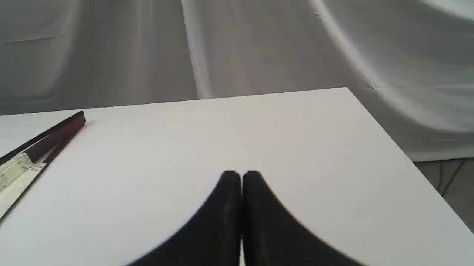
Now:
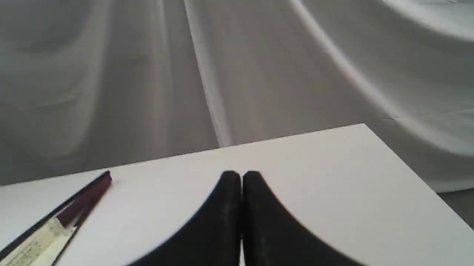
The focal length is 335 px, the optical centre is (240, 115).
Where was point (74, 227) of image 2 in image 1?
[44, 163]
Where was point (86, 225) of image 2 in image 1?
[56, 162]
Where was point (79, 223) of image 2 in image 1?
[49, 160]
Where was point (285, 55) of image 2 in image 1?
[276, 12]
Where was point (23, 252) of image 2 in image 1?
out of view
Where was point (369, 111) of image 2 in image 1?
[351, 78]
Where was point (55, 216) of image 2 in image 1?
[24, 151]
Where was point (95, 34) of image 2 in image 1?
out of view
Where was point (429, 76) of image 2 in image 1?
[415, 48]
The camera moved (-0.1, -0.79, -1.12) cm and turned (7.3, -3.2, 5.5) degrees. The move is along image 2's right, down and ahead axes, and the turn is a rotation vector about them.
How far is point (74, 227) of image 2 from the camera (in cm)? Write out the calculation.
In image 1: (44, 163)
Lens distortion: small
Without the rotation = (44, 163) rotated by (-7.3, 3.2, -5.5) degrees = (70, 223)
Shift in x = 70 - 74 = -4 px, too small to triangulate
Estimated depth ≈ 54.0 cm
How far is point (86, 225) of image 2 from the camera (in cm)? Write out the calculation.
In image 1: (56, 162)
Lens distortion: small
Without the rotation = (56, 162) rotated by (-7.3, 3.2, -5.5) degrees = (82, 221)
Shift in x = 82 - 86 = -4 px, too small to triangulate
Estimated depth ≈ 53.8 cm
